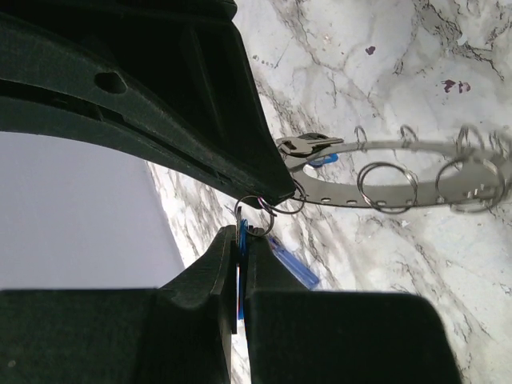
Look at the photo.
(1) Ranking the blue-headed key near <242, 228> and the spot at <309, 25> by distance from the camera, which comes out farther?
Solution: the spot at <309, 25>
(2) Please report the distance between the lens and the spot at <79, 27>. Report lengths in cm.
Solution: about 9.8 centimetres
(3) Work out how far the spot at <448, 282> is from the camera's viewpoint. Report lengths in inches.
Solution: about 11.7 inches
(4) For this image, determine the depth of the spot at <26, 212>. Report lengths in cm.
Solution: about 57.5 centimetres
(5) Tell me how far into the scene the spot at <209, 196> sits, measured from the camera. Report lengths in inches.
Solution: about 22.2 inches
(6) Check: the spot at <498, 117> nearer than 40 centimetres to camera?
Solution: yes
